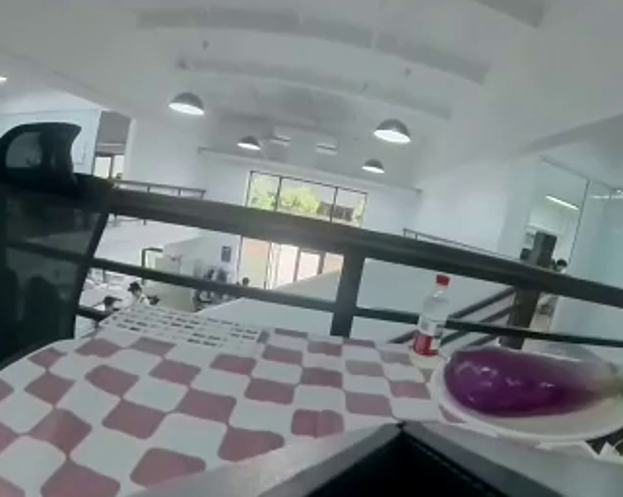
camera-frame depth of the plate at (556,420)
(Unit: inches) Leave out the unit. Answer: 4.4
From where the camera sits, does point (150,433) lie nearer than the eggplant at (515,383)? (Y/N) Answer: N
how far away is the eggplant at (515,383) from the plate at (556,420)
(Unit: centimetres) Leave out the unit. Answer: 4.2
